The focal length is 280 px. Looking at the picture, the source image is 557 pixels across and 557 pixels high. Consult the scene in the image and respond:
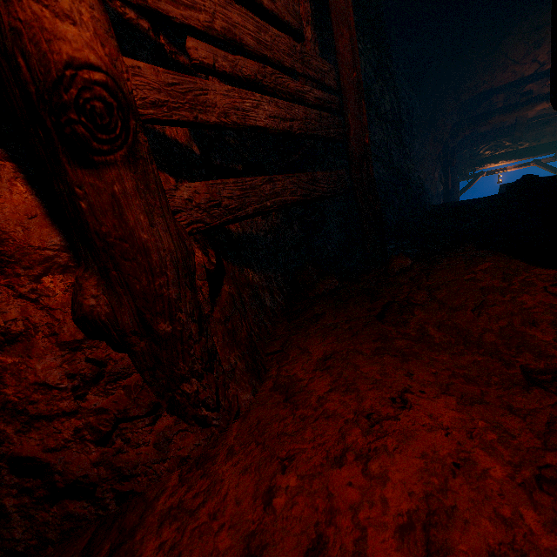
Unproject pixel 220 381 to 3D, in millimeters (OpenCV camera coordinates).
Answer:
(-233, 415, 1120)

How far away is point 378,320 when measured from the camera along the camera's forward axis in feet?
5.70

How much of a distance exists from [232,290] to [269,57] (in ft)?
5.54

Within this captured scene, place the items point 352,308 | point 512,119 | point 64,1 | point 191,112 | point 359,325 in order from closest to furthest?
1. point 64,1
2. point 191,112
3. point 359,325
4. point 352,308
5. point 512,119

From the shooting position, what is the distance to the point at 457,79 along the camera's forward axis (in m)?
7.93

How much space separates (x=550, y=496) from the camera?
0.68 metres

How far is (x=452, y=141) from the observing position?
1036 cm

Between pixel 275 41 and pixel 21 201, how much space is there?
205cm

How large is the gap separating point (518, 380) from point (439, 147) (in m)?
10.7

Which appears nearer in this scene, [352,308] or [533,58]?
[352,308]

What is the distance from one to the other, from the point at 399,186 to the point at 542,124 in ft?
29.8

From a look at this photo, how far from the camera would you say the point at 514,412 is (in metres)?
0.98

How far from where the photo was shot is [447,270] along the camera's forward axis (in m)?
2.09

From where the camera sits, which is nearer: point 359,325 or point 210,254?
point 210,254

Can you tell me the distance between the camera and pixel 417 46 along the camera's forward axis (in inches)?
265

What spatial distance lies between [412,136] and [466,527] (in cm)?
902

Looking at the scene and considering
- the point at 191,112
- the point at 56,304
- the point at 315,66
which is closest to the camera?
the point at 56,304

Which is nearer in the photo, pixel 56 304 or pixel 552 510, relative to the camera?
pixel 552 510

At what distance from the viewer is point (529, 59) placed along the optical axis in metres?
7.31

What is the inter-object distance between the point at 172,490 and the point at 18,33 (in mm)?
1303

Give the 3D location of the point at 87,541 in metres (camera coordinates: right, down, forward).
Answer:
(-0.56, 0.77, 0.81)

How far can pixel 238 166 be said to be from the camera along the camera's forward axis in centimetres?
232

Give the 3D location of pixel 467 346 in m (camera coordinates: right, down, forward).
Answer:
(0.94, 0.34, 1.39)
